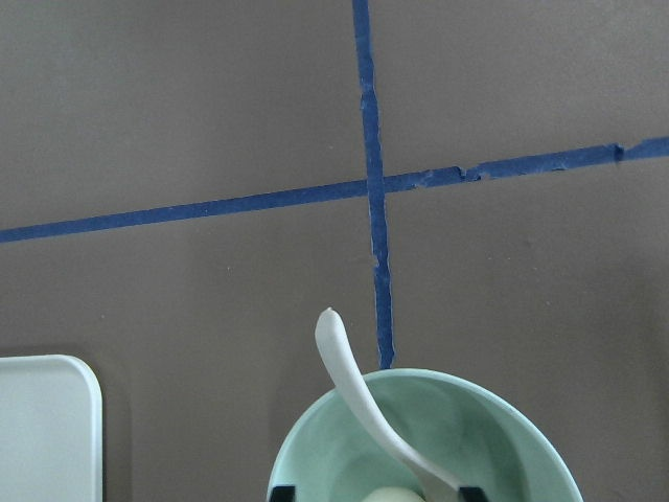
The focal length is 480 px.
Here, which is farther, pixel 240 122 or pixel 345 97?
pixel 240 122

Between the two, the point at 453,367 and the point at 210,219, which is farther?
the point at 210,219

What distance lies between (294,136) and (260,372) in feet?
0.487

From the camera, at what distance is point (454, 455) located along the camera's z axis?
0.240 meters

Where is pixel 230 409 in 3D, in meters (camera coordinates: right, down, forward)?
(-0.065, 0.099, 0.298)

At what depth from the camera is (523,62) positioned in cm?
26.8

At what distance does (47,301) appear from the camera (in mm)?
353

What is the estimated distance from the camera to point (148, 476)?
0.309 m

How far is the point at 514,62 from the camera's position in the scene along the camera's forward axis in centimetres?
27.0

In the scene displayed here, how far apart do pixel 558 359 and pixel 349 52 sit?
21.4 cm

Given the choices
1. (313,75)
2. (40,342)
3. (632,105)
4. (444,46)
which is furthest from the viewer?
(40,342)

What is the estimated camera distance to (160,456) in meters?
0.309

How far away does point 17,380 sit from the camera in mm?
350

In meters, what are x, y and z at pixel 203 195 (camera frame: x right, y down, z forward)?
(-0.088, -0.036, 0.322)

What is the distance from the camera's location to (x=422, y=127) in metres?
0.281

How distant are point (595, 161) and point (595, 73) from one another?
4.8 centimetres

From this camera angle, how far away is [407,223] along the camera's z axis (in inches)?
10.93

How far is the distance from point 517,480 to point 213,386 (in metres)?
0.181

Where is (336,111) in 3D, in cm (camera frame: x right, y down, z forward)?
(0.0, -8.6, 29.9)

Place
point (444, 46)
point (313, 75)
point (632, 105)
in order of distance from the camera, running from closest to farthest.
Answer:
point (632, 105) → point (444, 46) → point (313, 75)

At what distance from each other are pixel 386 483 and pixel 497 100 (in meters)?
0.216

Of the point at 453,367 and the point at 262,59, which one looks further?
the point at 262,59

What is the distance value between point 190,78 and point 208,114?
0.104ft
